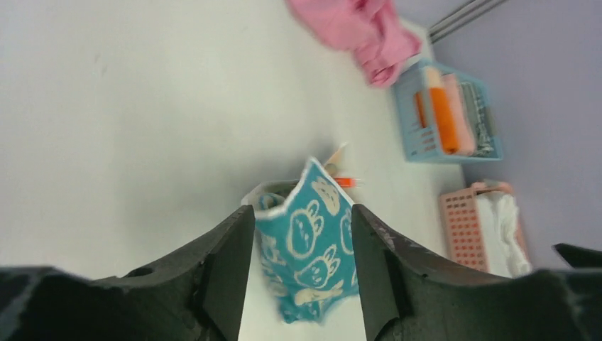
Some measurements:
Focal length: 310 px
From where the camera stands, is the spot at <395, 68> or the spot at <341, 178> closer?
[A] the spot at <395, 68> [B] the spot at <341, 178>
B
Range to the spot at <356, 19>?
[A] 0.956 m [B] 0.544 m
B
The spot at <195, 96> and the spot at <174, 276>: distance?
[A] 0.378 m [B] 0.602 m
A
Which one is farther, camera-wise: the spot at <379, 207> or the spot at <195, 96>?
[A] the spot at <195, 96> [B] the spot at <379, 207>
B
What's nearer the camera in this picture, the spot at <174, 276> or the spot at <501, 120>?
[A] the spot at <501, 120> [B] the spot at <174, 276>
B
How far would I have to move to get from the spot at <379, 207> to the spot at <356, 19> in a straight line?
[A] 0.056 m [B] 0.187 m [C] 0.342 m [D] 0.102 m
C
